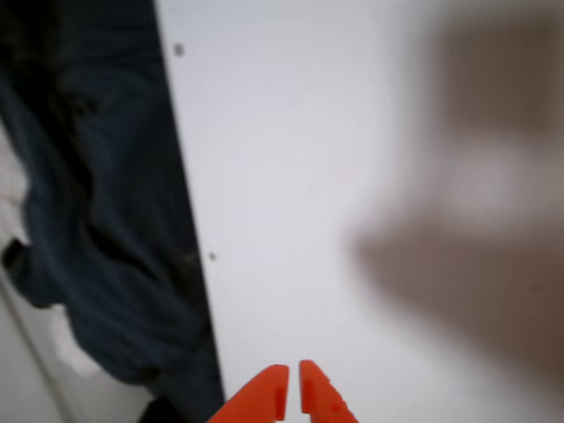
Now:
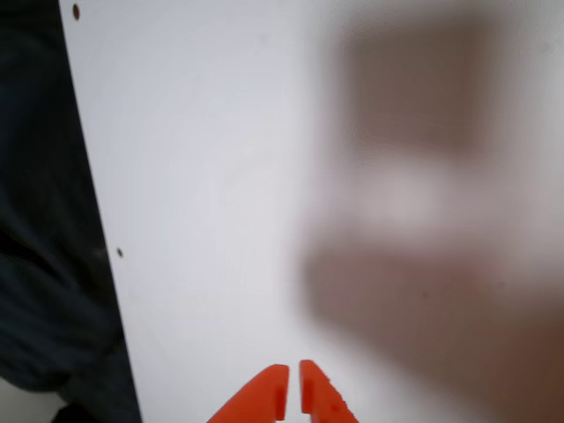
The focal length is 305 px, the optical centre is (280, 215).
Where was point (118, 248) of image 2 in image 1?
[211, 253]
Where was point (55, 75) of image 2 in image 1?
[154, 106]
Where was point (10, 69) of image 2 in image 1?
[118, 103]
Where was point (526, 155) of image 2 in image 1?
out of view
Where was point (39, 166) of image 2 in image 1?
[142, 184]
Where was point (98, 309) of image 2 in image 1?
[187, 310]
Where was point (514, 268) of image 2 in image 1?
out of view
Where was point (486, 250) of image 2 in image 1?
out of view
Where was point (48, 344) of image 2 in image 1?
[145, 340]
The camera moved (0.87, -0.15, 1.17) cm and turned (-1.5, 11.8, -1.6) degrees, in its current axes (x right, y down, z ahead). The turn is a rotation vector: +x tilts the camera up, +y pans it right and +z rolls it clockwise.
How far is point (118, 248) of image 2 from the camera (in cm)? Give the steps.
Match in image 1: (211, 253)
Lens distortion: small
Without the rotation = (211, 253) rotated by (1.5, -11.8, 1.6) degrees = (140, 244)
Parallax in x = 140 - 118 = 22 px
Pixels from centre = 140 - 280 = -140 px
Depth = (focal length · move right - pixels from centre · move ahead) / parallax = (305 · 0.87 - (-140) · 1.17) / 22 = (265.35 - (-163.8)) / 22 = 429.15 / 22 = 19.5 cm
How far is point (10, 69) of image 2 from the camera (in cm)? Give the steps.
Match in image 1: (118, 103)
Lens distortion: too large to triangulate
Estimated depth ≈ 23.1 cm
